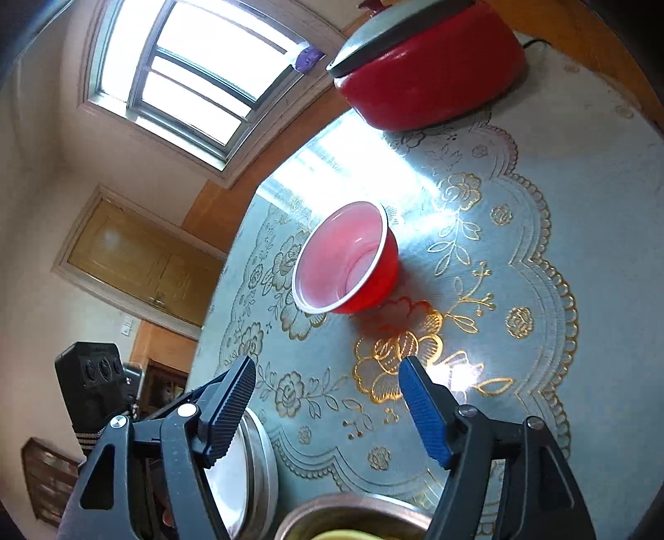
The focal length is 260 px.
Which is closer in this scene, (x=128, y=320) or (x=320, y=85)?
(x=320, y=85)

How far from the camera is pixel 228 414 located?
0.265 feet

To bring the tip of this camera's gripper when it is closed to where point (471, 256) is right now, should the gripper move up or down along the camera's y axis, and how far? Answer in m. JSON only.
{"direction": "up", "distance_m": 0.064}

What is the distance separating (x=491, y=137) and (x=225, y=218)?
232.5 centimetres

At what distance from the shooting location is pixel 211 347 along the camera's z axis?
55.3 centimetres

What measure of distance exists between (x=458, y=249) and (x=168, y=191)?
2.499 metres

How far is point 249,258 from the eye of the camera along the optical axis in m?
0.597

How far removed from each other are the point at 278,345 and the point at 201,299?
260.7cm

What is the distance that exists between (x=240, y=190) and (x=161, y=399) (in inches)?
75.59

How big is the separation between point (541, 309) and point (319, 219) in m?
0.347

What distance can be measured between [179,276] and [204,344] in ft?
7.424

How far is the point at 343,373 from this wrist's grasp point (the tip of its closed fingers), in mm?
116

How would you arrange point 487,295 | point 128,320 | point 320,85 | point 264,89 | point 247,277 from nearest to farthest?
point 487,295 → point 247,277 → point 320,85 → point 264,89 → point 128,320

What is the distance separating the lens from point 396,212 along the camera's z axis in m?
0.272

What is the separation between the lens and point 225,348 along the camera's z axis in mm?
483

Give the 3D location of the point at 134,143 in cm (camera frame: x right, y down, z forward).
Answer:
(-156.1, -119.1, 136.2)

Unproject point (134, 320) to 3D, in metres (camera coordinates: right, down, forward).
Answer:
(-1.927, 0.300, 2.018)

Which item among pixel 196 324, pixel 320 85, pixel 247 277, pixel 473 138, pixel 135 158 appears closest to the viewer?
pixel 473 138

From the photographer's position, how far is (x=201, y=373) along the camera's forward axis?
1.821 ft

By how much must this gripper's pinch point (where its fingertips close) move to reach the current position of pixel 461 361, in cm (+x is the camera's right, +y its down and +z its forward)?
(9.4, 1.4, 2.8)

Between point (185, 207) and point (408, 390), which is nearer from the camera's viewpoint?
point (408, 390)

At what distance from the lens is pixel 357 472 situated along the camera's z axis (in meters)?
0.173

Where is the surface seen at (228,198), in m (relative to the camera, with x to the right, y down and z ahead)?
(-0.810, -0.755, 1.909)

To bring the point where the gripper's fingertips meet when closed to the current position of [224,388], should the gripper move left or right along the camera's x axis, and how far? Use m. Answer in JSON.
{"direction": "left", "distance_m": 0.040}

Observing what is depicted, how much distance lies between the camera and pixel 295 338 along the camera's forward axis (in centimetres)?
31.8

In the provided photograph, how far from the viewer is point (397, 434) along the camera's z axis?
16.7 cm

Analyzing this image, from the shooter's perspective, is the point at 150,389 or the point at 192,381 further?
the point at 150,389
